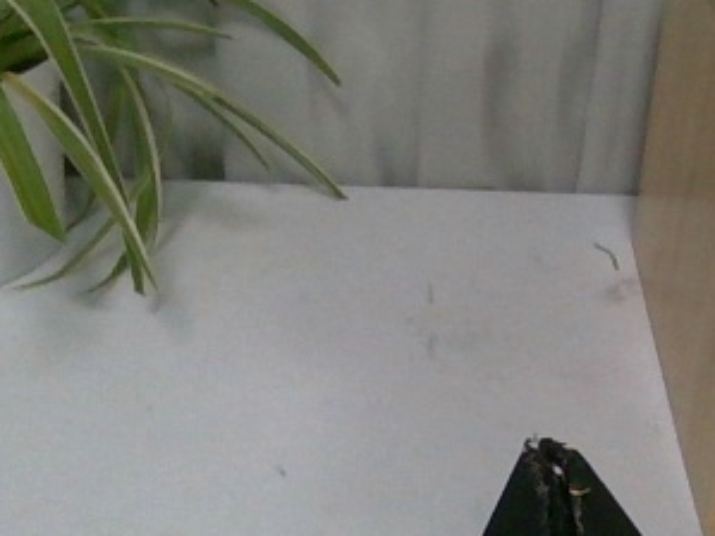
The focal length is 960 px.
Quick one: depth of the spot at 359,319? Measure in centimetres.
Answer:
57.3 centimetres
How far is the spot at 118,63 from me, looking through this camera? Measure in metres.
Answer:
0.545 metres
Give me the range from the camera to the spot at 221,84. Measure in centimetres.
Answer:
67.7 centimetres
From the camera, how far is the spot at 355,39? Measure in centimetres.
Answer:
65.6 centimetres
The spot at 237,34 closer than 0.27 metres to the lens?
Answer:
no
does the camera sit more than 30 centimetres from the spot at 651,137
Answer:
yes
